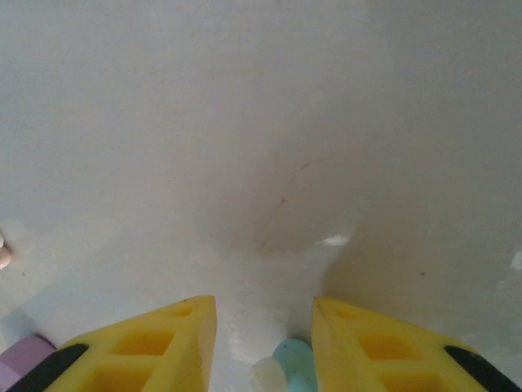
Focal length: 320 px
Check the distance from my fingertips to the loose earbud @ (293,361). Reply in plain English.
The gap from the gripper tips to the loose earbud @ (293,361) is around 19 millimeters.
